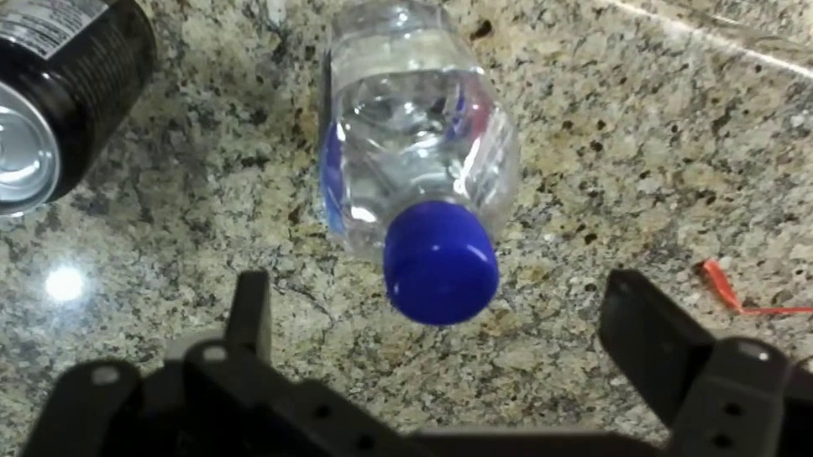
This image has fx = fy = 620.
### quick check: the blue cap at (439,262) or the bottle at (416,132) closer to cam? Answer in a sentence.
From the camera's viewpoint, the closer of the blue cap at (439,262) and the bottle at (416,132) is the blue cap.

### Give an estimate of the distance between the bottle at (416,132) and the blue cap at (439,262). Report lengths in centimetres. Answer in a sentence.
A string stretched from the bottle at (416,132) to the blue cap at (439,262) would measure 4.9 cm.

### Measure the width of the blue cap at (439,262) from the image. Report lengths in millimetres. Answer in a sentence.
The real-world width of the blue cap at (439,262) is close to 29 mm.

